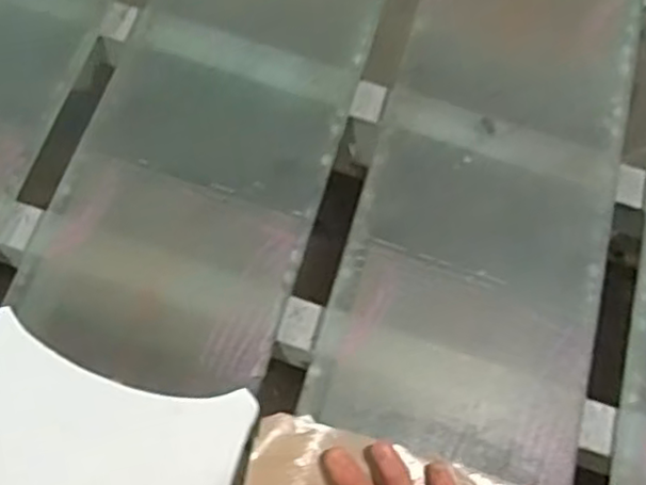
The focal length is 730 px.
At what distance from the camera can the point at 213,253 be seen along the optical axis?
1.819 ft

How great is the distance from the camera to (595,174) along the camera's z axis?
2.197 feet

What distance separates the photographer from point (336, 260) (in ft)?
1.94

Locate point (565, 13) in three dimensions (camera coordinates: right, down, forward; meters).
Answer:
(0.216, -0.207, 0.756)

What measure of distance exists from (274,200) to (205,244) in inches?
2.81

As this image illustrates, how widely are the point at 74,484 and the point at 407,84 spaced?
442 mm

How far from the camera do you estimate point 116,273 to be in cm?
52.7

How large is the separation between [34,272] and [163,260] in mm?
98

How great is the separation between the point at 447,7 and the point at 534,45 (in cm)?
8.6

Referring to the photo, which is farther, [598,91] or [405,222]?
[598,91]

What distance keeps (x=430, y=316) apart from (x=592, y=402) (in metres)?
0.14

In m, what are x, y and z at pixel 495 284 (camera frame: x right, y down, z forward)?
(0.130, 0.036, 0.601)

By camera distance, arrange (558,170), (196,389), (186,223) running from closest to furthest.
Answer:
(196,389) < (186,223) < (558,170)

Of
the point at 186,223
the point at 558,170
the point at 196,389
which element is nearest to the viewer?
the point at 196,389

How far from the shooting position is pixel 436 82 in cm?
69.1

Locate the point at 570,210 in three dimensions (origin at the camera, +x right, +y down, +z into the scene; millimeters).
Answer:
(197, -22, 649)

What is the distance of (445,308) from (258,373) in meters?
0.16

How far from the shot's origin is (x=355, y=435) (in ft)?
1.67

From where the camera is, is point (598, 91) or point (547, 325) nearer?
point (547, 325)

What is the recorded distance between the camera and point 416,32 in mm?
713

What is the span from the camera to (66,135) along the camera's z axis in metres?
0.58

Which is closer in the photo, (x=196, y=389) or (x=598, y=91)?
(x=196, y=389)

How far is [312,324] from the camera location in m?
0.56
